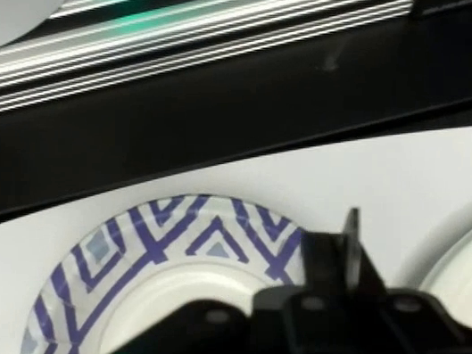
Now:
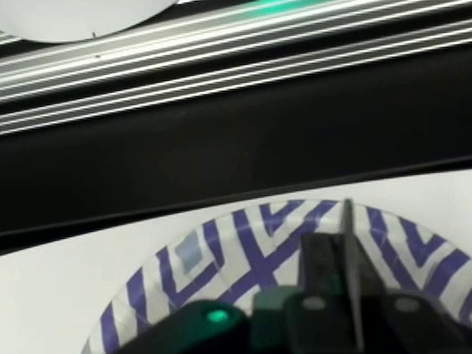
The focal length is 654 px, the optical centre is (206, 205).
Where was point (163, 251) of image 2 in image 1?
[76, 248]
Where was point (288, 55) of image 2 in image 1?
[146, 60]
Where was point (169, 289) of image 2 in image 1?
[86, 277]
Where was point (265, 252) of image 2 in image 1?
[157, 238]
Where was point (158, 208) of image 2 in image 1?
[45, 201]
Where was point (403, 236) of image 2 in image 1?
[260, 220]
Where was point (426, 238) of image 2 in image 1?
[276, 220]
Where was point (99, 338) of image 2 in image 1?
[36, 325]
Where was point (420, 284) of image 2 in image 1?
[275, 255]
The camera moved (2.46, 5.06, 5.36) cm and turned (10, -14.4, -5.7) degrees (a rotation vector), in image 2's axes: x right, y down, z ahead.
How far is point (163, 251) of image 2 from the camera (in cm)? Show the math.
In image 1: (76, 248)
Lens distortion: small
Without the rotation = (76, 248) rotated by (-10, 14.4, 5.7) degrees = (232, 358)
Parallax in y = 358 - 251 = 107 px
Pixels from centre = 358 - 205 = 153 px
Depth = (focal length * move down - pixels from centre * move ahead) / parallax = (654 * 5.06 - 153 * 5.36) / 107 = (3309.24 - 820.08) / 107 = 2489.16 / 107 = 23.3 cm
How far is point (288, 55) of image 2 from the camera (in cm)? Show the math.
In image 1: (146, 60)
Lens distortion: small
Without the rotation = (146, 60) rotated by (-10, 14.4, 5.7) degrees = (320, 179)
Parallax in y = 179 - 55 = 124 px
Pixels from centre = 179 - 205 = -26 px
Depth = (focal length * move down - pixels from centre * move ahead) / parallax = (654 * 5.06 - (-26) * 5.36) / 124 = (3309.24 - (-139.36)) / 124 = 3448.6 / 124 = 27.8 cm
